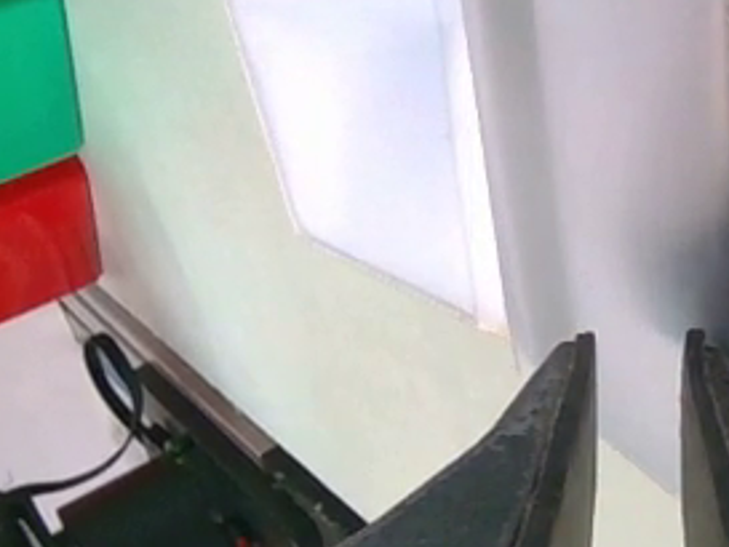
Point column 78, row 89 appears at a camera distance of 47.2 cm.
Point column 169, row 78 has a depth from the camera of 36.0 cm.
By my estimate, point column 530, row 137 is 16.0 cm from the camera.
